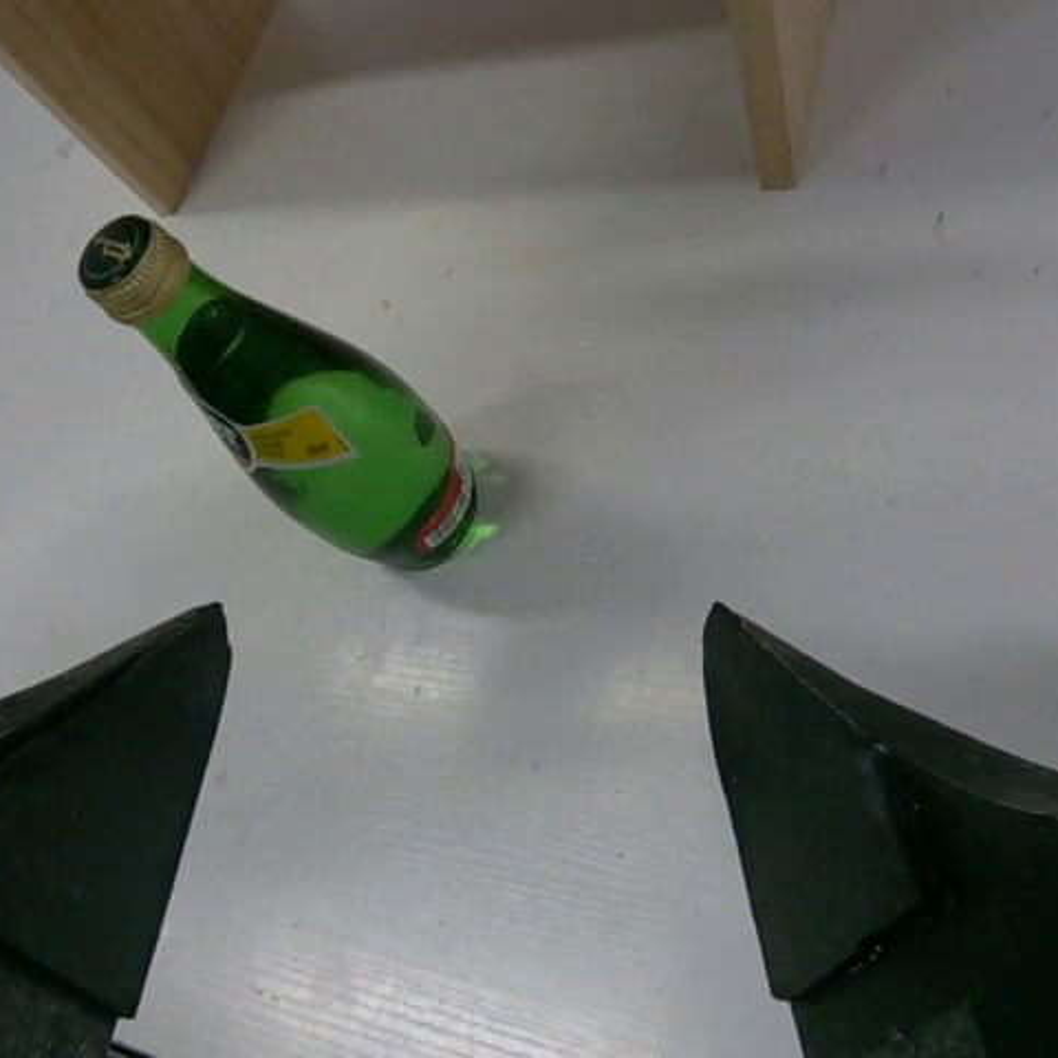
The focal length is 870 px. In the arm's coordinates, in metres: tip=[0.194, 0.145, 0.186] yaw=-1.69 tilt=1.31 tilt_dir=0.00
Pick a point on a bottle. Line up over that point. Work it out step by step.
Bottle: pixel (338, 441)
Where the gripper would land: (692, 768)
Offset right in the picture ~ -0.089 m
Offset up in the picture ~ 0.099 m
Picture right, in the arm's axes = (cos(yaw), sin(yaw)) = (cos(-1.69), sin(-1.69)) = (-0.119, -0.993)
Picture up, in the arm's axes = (-sin(yaw), cos(yaw)) = (0.993, -0.119)
Move = offset right * picture right + offset up * picture up = -0.089 * (-0.119, -0.993) + 0.099 * (0.993, -0.119) = (0.109, 0.077) m
New position = tip + move = (0.194, 0.145) + (0.109, 0.077) = (0.303, 0.222) m
Distance to move = sqrt(0.109**2 + 0.077**2) = 0.133 m
Lined up before the move (within 0.02 m)? 0.133 >= 0.02, so no
